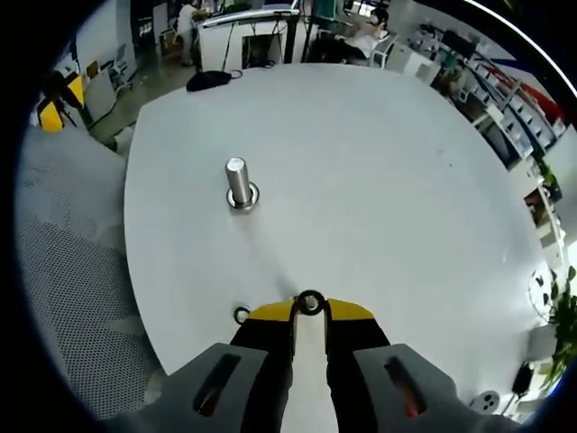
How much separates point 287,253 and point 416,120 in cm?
46.6

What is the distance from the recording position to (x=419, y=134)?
353mm

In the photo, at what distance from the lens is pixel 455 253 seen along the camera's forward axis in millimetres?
227

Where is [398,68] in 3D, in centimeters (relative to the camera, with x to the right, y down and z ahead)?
(175.4, -268.2, 231.8)

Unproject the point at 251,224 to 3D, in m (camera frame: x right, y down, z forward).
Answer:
(-0.056, 0.008, 0.206)

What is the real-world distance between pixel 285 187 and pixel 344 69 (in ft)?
1.743

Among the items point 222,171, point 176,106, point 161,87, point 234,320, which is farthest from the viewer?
point 161,87

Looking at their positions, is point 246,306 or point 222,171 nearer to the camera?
point 246,306

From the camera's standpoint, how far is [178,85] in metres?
1.908

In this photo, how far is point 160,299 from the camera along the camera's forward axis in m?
0.151

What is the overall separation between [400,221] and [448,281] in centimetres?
12.1

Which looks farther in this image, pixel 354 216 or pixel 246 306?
pixel 354 216

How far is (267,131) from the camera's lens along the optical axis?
0.908ft

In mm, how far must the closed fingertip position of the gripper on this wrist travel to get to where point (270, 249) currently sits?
84

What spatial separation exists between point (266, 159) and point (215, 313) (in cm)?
20.0

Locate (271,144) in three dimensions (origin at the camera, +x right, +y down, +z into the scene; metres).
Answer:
(-0.043, -0.105, 0.264)

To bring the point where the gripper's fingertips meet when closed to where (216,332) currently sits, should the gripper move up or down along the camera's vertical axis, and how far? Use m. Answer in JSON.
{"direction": "down", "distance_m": 0.059}

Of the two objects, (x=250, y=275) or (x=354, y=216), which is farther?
(x=354, y=216)

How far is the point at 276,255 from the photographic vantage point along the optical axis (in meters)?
0.194

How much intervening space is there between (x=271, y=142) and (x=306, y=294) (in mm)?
222

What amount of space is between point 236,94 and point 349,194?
0.316 m

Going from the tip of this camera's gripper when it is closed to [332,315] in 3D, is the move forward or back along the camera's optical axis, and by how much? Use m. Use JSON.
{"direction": "back", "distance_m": 0.040}

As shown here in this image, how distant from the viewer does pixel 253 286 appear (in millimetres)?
177

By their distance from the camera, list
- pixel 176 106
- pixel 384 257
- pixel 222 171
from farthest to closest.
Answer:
1. pixel 176 106
2. pixel 222 171
3. pixel 384 257

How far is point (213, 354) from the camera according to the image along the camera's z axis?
4.9 centimetres

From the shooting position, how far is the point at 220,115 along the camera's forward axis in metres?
0.286

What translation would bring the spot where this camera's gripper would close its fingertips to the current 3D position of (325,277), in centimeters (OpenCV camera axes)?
(1.4, 0.8, 6.3)
